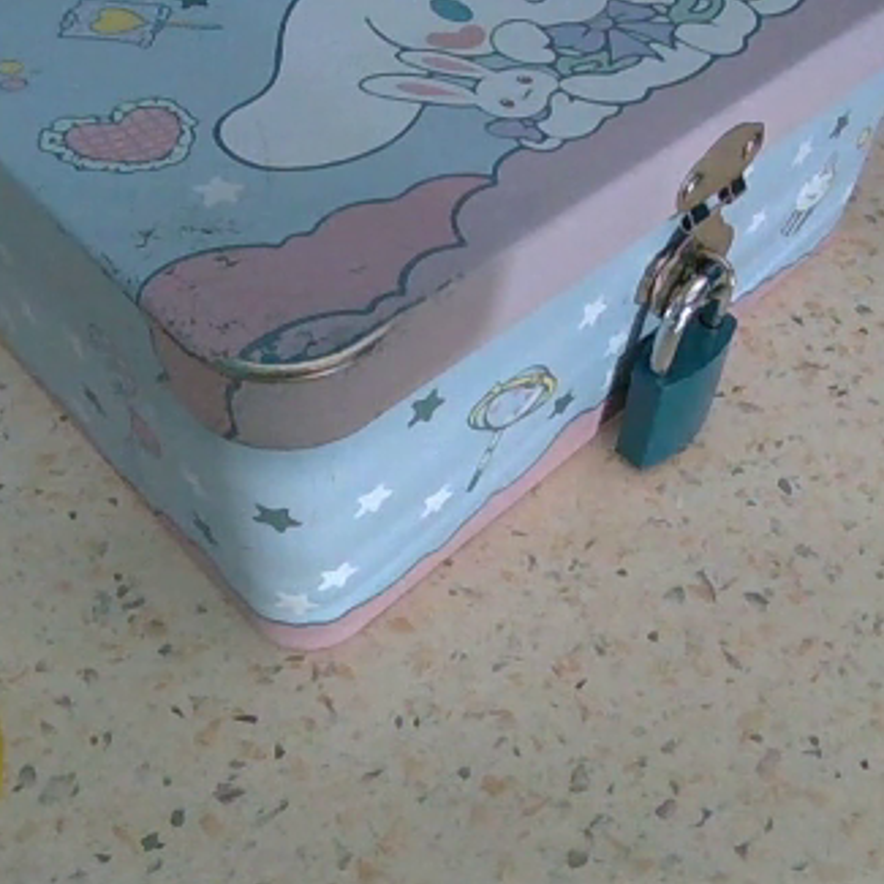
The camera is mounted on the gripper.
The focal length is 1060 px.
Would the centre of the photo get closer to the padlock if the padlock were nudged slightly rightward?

no

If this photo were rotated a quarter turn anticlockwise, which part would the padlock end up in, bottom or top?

top

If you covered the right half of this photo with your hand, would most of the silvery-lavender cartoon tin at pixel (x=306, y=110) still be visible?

yes

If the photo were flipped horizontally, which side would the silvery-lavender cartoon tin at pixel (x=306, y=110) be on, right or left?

right

